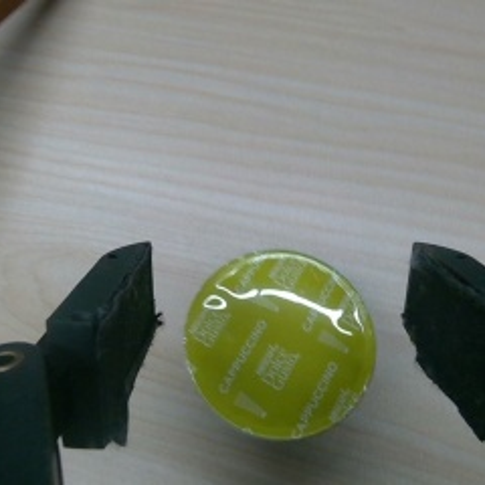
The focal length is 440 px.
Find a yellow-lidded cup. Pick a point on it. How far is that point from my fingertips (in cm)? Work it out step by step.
Where the fingertips would meet: pixel (276, 267), depth ≈ 11.2 cm
Yellow-lidded cup: pixel (279, 326), depth ≈ 12.0 cm
Forward = object depth - fingertip depth = 12.0 - 11.2 = 0.8 cm
Right of the fingertips ≈ 0.2 cm
Down from the fingertips ≈ 1.7 cm
Straight-line distance = sqrt(forward^2 + right^2 + down^2) = sqrt(0.8^2 + 0.2^2 + 1.7^2) = 1.9 cm
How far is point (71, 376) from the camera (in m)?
0.069
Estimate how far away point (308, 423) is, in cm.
11.3
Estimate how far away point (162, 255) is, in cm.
17.4
